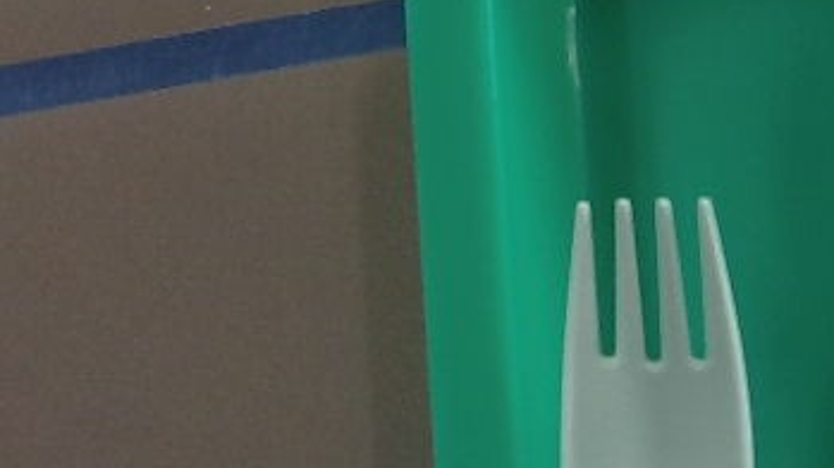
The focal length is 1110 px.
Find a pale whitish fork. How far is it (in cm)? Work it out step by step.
Location: (655, 426)
Edge pixels: (562, 419), (749, 419)
Size in the image = 749 - 562 = 187 px
True size ~ 2.5 cm
Distance from the camera = focal length * true size / size in the image = 1110 * 2.5 / 187 = 14.8 cm
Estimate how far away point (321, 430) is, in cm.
21.2
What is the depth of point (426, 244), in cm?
17.6
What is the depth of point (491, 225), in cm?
17.5
